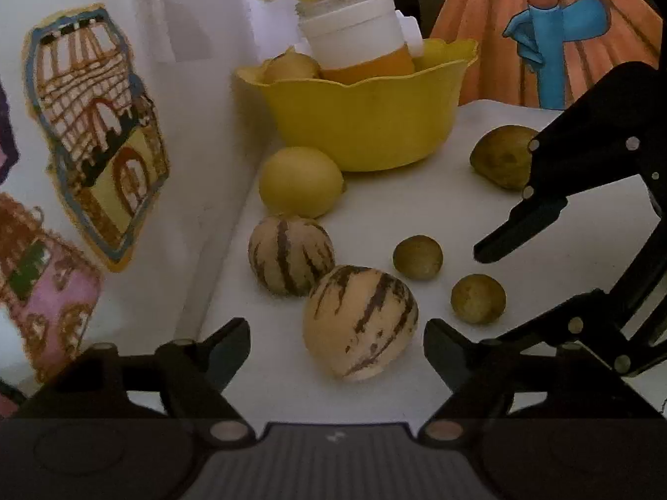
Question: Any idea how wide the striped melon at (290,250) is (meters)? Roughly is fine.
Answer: 0.05 meters

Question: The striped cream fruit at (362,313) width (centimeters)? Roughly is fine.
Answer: 5 centimeters

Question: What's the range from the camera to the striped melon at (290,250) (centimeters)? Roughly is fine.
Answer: 20 centimeters

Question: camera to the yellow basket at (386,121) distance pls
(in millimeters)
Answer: 259 millimeters

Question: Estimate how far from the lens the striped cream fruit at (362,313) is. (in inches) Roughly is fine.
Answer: 6 inches

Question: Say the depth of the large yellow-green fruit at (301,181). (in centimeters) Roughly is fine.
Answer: 25 centimeters

